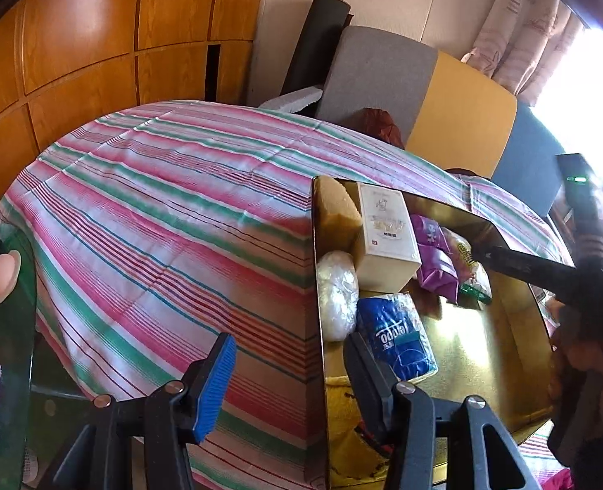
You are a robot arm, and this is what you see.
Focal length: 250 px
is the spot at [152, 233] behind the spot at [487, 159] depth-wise No.
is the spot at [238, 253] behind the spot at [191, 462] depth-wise Yes.
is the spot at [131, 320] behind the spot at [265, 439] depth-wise Yes.
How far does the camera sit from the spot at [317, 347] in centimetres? 14.3 centimetres.
